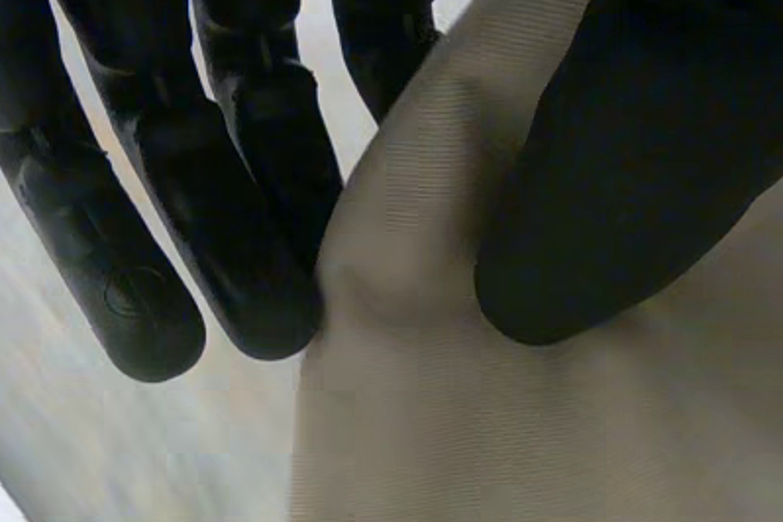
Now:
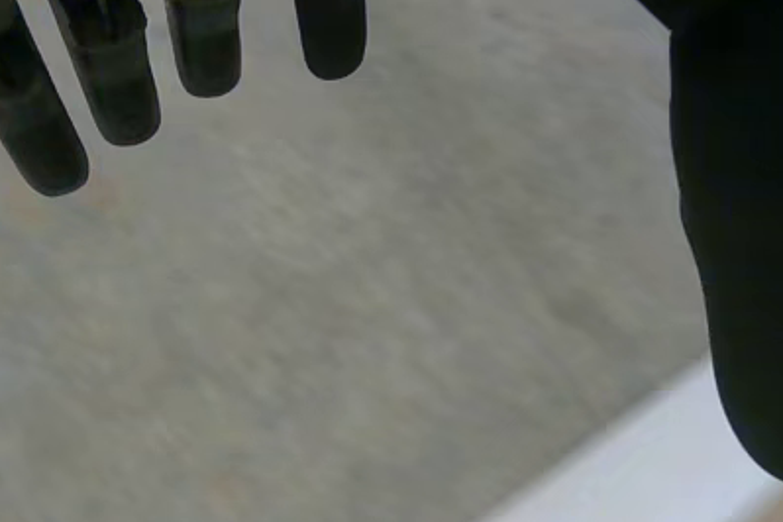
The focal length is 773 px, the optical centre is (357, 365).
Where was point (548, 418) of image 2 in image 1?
out of view
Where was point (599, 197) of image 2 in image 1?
out of view
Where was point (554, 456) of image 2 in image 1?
out of view
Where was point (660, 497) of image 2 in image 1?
out of view
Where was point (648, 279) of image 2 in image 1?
out of view
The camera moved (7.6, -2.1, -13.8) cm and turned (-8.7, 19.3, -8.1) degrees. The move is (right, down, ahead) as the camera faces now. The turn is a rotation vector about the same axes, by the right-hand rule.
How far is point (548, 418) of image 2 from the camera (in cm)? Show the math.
In image 1: out of view, so can't triangulate
Estimated depth ≈ 67.4 cm
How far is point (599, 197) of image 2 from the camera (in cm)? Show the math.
In image 1: out of view, so can't triangulate
Estimated depth ≈ 66.7 cm
